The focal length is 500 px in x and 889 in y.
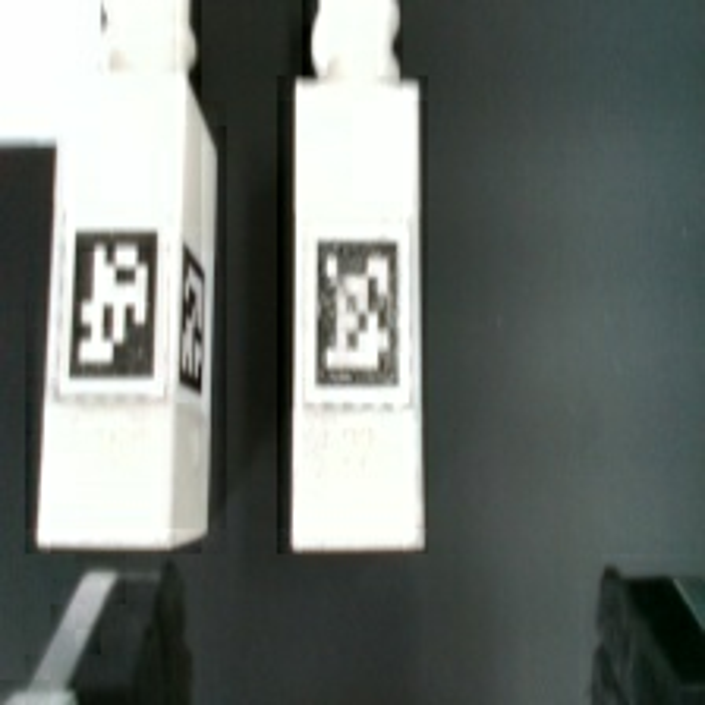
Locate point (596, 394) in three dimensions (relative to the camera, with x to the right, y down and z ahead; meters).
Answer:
(0.072, 0.008, 0.149)

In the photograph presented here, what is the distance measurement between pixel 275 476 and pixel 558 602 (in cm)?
8.4

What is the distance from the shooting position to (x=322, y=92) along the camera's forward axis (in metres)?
0.121

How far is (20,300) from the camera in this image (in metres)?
0.144

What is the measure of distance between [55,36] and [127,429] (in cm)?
8.3

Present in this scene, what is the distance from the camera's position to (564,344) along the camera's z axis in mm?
150

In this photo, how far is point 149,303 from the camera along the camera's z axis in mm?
116

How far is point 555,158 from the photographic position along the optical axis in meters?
0.155

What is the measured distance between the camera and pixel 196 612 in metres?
0.139

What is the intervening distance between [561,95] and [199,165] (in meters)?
0.110

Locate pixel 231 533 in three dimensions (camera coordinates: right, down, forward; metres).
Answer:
(-0.036, 0.030, 0.141)

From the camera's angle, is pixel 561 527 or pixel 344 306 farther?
pixel 561 527

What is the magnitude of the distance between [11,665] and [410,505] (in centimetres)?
11.3

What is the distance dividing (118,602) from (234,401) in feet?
0.231

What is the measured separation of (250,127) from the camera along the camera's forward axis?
5.95 inches

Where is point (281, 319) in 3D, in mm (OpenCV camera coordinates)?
(-23, -5, 147)

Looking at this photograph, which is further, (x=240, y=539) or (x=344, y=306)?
(x=240, y=539)

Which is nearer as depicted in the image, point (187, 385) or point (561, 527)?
point (187, 385)

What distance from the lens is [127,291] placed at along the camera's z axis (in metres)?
0.116

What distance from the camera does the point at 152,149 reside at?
0.389 ft

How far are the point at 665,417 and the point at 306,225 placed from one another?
0.370 feet
